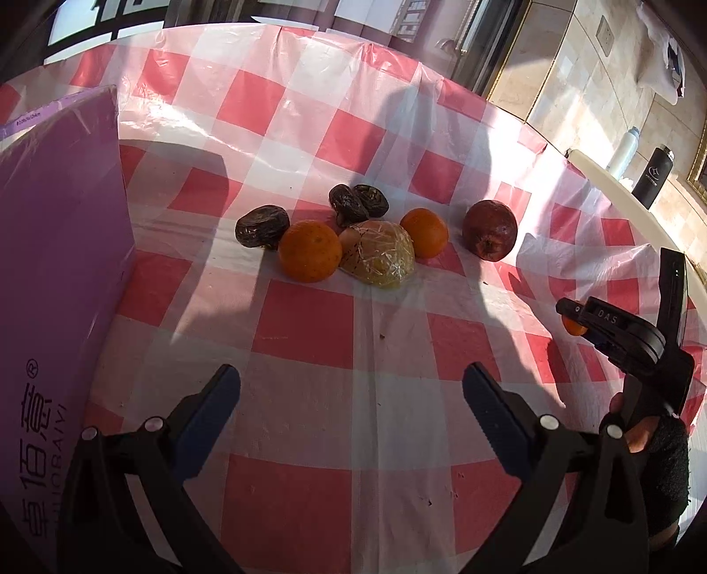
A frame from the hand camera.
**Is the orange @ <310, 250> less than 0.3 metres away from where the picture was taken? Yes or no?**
yes

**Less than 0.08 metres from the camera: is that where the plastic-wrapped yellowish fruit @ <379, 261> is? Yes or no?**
no

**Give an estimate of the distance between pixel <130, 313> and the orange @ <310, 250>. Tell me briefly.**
The actual distance between pixel <130, 313> and the orange @ <310, 250> is close to 0.119 metres.

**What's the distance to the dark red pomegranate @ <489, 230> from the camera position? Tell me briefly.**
In this image, the depth of the dark red pomegranate @ <489, 230> is roughly 0.247 metres.

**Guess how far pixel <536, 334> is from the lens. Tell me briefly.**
In camera coordinates, pixel <536, 334> has a depth of 0.224 metres.

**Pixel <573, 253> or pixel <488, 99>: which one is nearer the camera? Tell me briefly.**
Checking pixel <573, 253> against pixel <488, 99>, the one with less depth is pixel <573, 253>.

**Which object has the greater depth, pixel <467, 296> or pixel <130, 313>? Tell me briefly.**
For pixel <467, 296> versus pixel <130, 313>, the deeper object is pixel <467, 296>.

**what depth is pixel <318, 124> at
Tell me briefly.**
The camera is separated from pixel <318, 124> by 0.225 metres.

